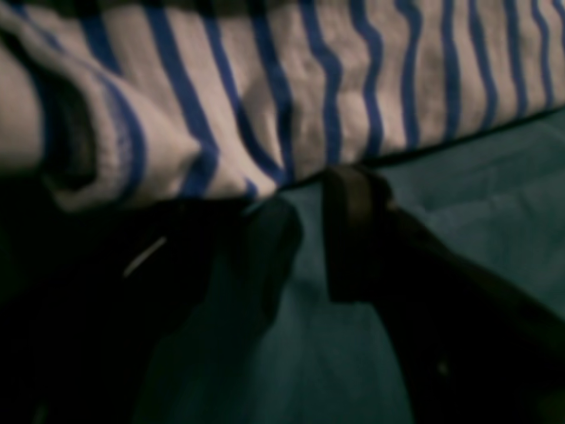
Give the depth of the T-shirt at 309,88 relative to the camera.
4.3in

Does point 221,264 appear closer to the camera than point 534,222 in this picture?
yes

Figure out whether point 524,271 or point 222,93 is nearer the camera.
point 222,93

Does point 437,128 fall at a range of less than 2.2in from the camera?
no

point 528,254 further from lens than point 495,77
yes

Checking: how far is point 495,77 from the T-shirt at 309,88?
3.3in

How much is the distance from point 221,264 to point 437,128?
4.0in

